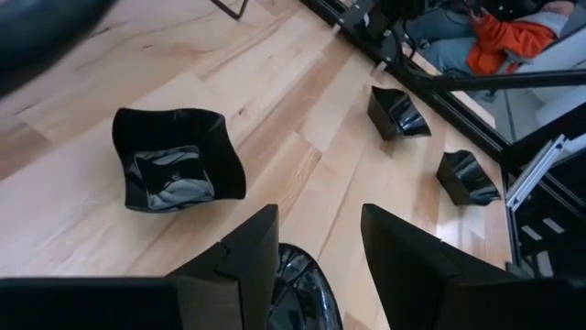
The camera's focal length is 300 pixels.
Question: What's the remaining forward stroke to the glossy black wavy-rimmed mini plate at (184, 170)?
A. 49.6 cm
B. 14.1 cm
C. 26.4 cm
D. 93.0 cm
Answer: B.

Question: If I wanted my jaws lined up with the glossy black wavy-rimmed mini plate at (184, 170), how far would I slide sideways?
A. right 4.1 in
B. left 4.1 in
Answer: B.

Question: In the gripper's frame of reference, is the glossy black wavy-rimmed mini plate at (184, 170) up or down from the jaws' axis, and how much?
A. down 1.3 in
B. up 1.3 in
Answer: A.

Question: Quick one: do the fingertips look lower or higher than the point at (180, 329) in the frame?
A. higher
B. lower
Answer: A.

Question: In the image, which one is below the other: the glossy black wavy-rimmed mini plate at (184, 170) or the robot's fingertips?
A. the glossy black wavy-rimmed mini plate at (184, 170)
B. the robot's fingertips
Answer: B.

